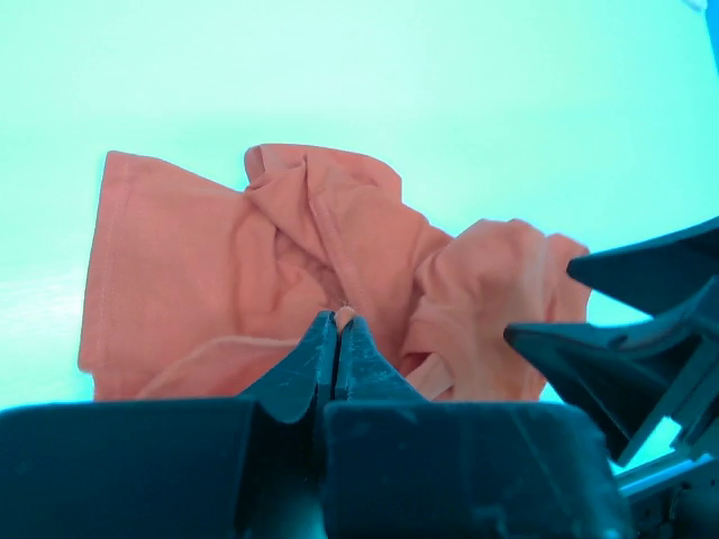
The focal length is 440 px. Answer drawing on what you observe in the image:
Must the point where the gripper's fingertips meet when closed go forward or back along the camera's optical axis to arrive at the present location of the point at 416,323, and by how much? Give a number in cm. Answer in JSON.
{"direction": "forward", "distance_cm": 13.1}

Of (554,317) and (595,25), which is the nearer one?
(554,317)

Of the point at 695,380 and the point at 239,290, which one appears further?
the point at 239,290

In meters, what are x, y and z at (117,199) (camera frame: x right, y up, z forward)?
(-0.167, 0.052, 0.297)

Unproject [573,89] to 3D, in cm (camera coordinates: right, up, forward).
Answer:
(22.8, 20.2, 47.1)

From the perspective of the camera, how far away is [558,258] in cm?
38.8

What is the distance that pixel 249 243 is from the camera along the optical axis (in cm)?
32.2

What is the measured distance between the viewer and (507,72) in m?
0.440

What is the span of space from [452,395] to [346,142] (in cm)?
22.0

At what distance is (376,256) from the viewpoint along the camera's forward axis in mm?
333

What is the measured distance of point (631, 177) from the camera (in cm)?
48.4

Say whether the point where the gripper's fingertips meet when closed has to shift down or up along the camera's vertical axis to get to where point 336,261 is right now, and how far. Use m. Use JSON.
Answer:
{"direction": "up", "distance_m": 0.027}

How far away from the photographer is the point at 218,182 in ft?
1.064

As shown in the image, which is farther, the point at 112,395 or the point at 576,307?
the point at 576,307

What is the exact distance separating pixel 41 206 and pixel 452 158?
0.320m

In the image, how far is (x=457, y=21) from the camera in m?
0.427

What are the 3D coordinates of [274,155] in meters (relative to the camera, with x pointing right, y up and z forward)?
(-0.067, 0.092, 0.334)

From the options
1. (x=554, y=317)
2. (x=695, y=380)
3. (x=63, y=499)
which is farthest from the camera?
(x=554, y=317)

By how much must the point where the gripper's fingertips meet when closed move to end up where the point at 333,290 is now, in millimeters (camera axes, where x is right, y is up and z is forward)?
(-17, 5, 188)

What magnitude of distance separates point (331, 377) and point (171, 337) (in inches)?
9.36

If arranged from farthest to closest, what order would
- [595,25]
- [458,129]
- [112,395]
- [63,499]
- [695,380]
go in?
[595,25] → [458,129] → [112,395] → [695,380] → [63,499]

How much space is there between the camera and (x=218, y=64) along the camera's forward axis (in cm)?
33.6

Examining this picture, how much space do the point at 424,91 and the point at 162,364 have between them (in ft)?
1.037

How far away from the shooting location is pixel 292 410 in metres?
0.071

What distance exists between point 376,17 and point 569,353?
0.342 metres

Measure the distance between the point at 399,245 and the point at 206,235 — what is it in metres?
0.143

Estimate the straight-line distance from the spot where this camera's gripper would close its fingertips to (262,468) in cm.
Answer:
10.3
